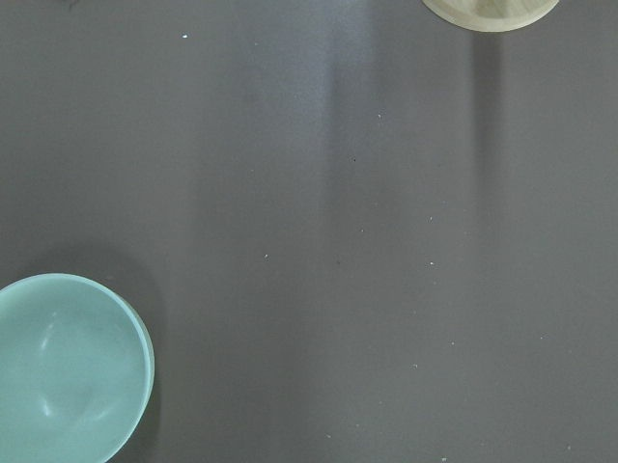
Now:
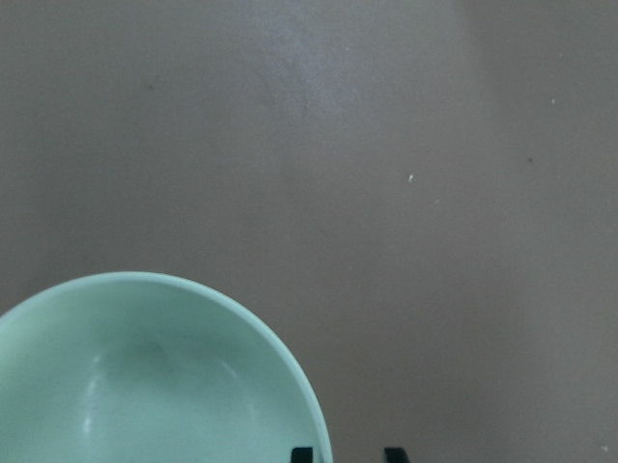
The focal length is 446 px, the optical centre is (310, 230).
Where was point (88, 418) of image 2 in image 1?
[48, 344]
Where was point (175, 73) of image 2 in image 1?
[147, 159]
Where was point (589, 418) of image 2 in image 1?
[325, 416]
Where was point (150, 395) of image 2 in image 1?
[84, 340]
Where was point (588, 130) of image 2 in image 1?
[377, 250]
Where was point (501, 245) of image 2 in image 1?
[305, 305]
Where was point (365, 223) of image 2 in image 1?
[231, 273]
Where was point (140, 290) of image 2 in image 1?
[86, 286]
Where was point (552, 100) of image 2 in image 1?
[362, 227]
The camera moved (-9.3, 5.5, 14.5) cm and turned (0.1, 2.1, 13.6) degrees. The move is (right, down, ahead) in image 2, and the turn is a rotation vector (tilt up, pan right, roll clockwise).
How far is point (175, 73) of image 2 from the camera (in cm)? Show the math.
In image 1: (147, 159)
Lens distortion: small
Without the rotation = (147, 159) rotated by (-0.1, -2.1, -13.6) degrees = (116, 202)
Disparity in y = 202 - 73 = 129 px
Pixels from centre = 202 - 230 = -28 px
Depth = (focal length * move down - pixels from centre * move ahead) / disparity = (446 * 5.5 - (-28) * 14.5) / 129 = (2453 - (-406)) / 129 = 2859 / 129 = 22.2 cm
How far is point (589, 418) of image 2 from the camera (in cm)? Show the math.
In image 1: (325, 416)
Lens distortion: small
Without the rotation = (325, 416) rotated by (-0.1, -2.1, -13.6) degrees = (352, 410)
Disparity in x = 352 - 589 = -237 px
Pixels from centre = 352 - 310 = 42 px
Depth = (focal length * move right - pixels from centre * move ahead) / disparity = (446 * (-9.3) - 42 * 14.5) / (-237) = (-4147.8 - 609) / (-237) = -4756.8 / (-237) = 20.1 cm
